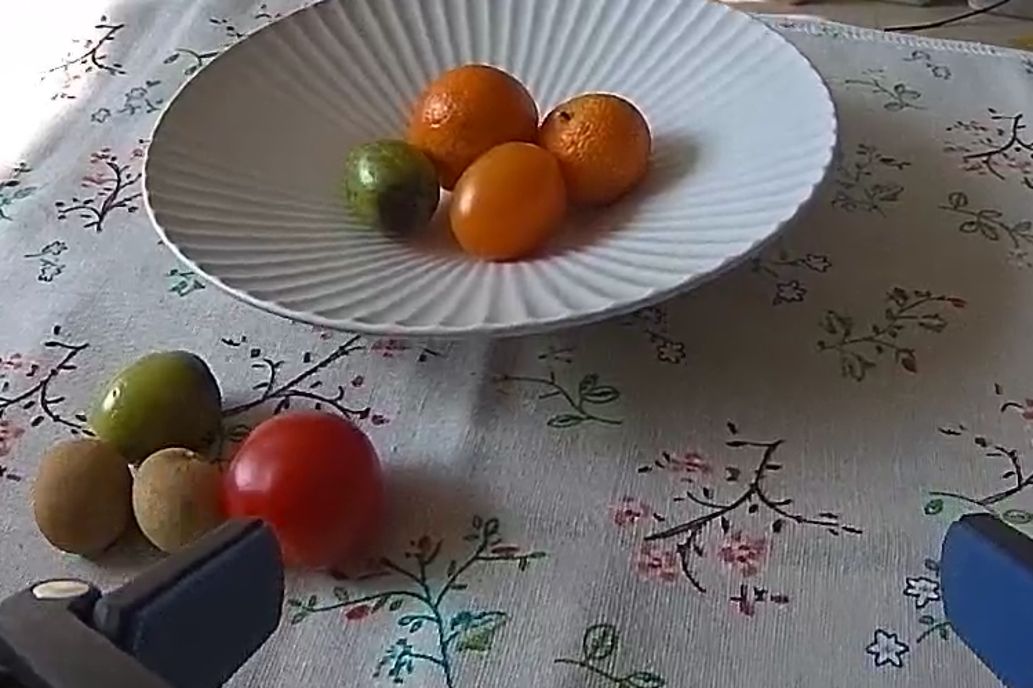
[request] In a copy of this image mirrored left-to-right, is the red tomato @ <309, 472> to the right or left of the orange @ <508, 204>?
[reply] right
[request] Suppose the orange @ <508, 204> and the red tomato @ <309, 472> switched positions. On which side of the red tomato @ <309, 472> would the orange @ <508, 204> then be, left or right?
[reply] left
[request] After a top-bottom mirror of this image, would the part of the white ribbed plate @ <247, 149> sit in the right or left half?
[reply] left
